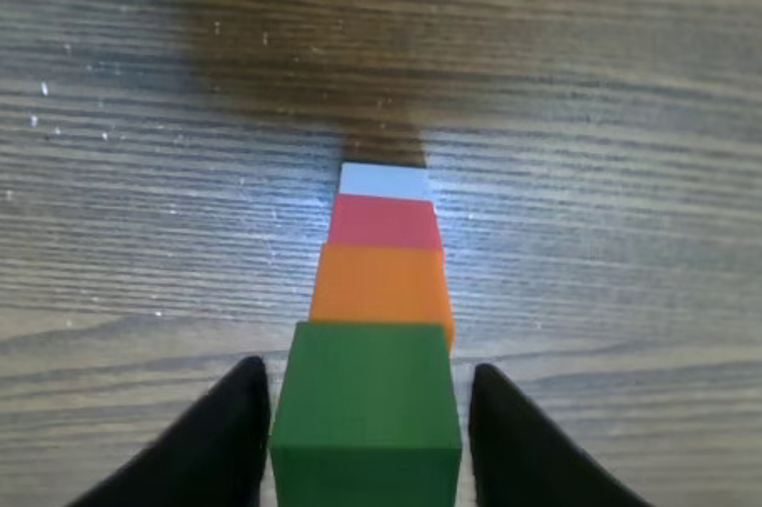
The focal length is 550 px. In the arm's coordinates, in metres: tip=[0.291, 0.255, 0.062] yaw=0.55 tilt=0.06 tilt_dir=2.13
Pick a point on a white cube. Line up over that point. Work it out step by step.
White cube: at (382, 180)
Where the gripper would land: (367, 388)
Gap right in the picture ≈ 0.003 m
Gap up in the picture ≈ 0.015 m
Picture right, in the arm's axes = (cos(yaw), sin(yaw)) = (cos(0.55), sin(0.55)) = (0.853, 0.523)
Picture up, in the arm's axes = (-sin(yaw), cos(yaw)) = (-0.523, 0.853)
Move = gap right × picture right + gap up × picture up = 0.003 × (0.853, 0.523) + 0.015 × (-0.523, 0.853) = (-0.005, 0.014) m
New position = tip + move = (0.291, 0.255) + (-0.005, 0.014) = (0.286, 0.269) m
Distance to move = √((-0.005)² + 0.014²) = 0.015 m
Already lined up (within 0.02 m)? 0.015 < 0.02, so yes
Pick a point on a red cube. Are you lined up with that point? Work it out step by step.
Red cube: at (382, 222)
Where the gripper would land: (367, 388)
Gap right in the picture ≈ 0.002 m
Gap up in the picture ≈ 0.015 m
Picture right, in the arm's axes = (cos(yaw), sin(yaw)) = (cos(0.55), sin(0.55)) = (0.853, 0.523)
Picture up, in the arm's axes = (-sin(yaw), cos(yaw)) = (-0.523, 0.853)
Move = gap right × picture right + gap up × picture up = 0.002 × (0.853, 0.523) + 0.015 × (-0.523, 0.853) = (-0.006, 0.014) m
New position = tip + move = (0.291, 0.255) + (-0.006, 0.014) = (0.285, 0.269) m
Distance to move = √((-0.006)² + 0.014²) = 0.015 m
Lined up (within 0.02 m)? 0.015 < 0.02, so yes
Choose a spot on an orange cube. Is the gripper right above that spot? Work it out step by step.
Orange cube: at (381, 286)
Where the gripper would land: (367, 388)
Gap right in the picture ≈ 0.002 m
Gap up in the picture ≈ 0.013 m
Picture right, in the arm's axes = (cos(yaw), sin(yaw)) = (cos(0.55), sin(0.55)) = (0.853, 0.523)
Picture up, in the arm's axes = (-sin(yaw), cos(yaw)) = (-0.523, 0.853)
Move = gap right × picture right + gap up × picture up = 0.002 × (0.853, 0.523) + 0.013 × (-0.523, 0.853) = (-0.005, 0.012) m
New position = tip + move = (0.291, 0.255) + (-0.005, 0.012) = (0.286, 0.267) m
Distance to move = √((-0.005)² + 0.012²) = 0.013 m
Lined up (within 0.02 m)? 0.013 < 0.02, so yes
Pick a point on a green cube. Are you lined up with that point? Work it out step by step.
Green cube: at (367, 391)
Where the gripper would land: (367, 388)
Gap right in the picture ≈ 0.000 m
Gap up in the picture ≈ 0.011 m
Picture right, in the arm's axes = (cos(yaw), sin(yaw)) = (cos(0.55), sin(0.55)) = (0.853, 0.523)
Picture up, in the arm's axes = (-sin(yaw), cos(yaw)) = (-0.523, 0.853)
Move = gap right × picture right + gap up × picture up = 0.000 × (0.853, 0.523) + 0.011 × (-0.523, 0.853) = (-0.006, 0.009) m
New position = tip + move = (0.291, 0.255) + (-0.006, 0.009) = (0.285, 0.264) m
Distance to move = √((-0.006)² + 0.009²) = 0.011 m
Lined up (within 0.02 m)? 0.011 < 0.02, so yes
